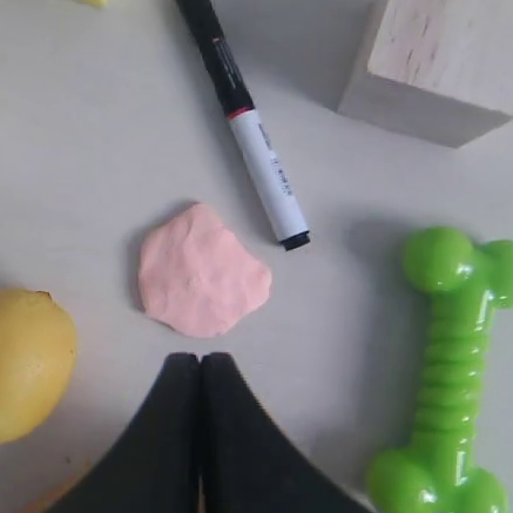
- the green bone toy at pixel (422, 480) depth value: 10 inches
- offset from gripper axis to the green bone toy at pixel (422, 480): right 4 inches / down 4 inches
